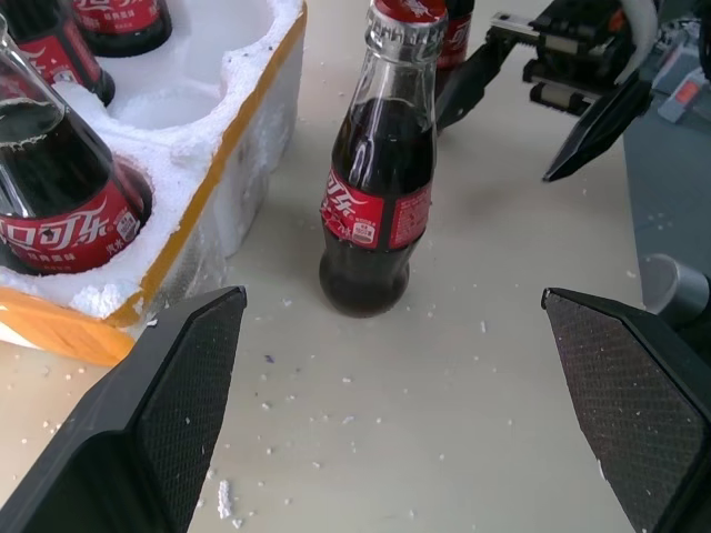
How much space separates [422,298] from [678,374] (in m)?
0.221

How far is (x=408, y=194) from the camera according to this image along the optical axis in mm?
198

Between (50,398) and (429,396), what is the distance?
208mm

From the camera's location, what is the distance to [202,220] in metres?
0.205

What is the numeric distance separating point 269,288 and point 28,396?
14.3cm

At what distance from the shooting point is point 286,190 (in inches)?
12.74

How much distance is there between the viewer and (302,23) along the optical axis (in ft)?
0.937

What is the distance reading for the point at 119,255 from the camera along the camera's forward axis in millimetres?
175

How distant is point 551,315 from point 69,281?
167 mm

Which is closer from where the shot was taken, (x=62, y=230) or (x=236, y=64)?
(x=62, y=230)

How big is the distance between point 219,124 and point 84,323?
11.0cm

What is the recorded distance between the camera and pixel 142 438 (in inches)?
2.29

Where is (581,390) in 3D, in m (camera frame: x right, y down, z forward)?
(0.045, 0.025, 0.087)

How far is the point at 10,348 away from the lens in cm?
24.6

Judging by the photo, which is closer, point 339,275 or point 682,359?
point 682,359

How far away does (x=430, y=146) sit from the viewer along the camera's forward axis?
0.193m

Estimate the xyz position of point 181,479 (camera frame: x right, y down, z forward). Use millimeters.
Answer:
(-27, 33, 68)

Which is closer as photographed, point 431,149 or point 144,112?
point 431,149

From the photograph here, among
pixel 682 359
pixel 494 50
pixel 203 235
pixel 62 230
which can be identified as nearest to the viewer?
pixel 682 359

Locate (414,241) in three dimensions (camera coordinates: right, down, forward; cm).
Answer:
(3.1, -1.4, 22.9)

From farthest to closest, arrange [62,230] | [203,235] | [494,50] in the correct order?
1. [494,50]
2. [203,235]
3. [62,230]

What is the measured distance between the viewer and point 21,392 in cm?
23.4
